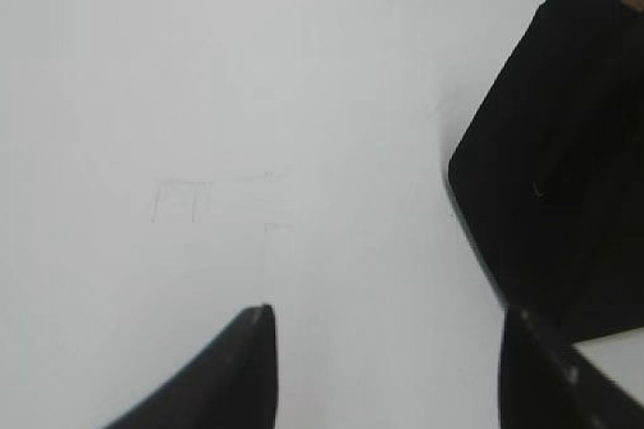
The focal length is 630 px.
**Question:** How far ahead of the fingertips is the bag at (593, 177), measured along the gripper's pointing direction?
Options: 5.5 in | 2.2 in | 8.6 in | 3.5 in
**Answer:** 8.6 in

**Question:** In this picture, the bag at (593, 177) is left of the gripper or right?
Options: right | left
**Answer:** right

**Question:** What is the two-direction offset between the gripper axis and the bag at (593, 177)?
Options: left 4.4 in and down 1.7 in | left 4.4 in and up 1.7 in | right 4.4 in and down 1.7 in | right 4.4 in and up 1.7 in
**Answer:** right 4.4 in and down 1.7 in

